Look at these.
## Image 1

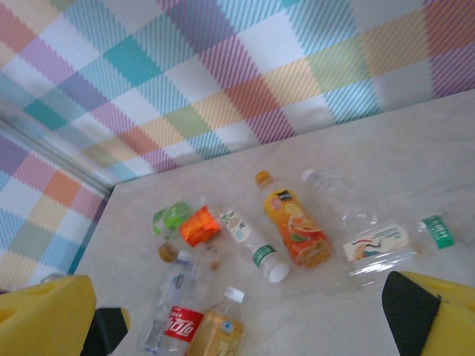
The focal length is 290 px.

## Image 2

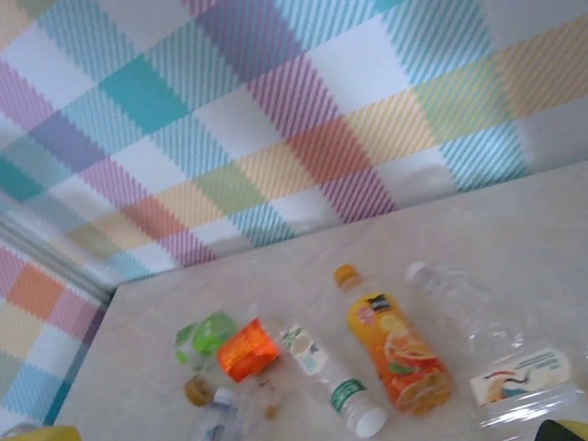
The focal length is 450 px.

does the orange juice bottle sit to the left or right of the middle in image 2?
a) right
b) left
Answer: a
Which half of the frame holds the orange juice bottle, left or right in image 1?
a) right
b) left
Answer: a
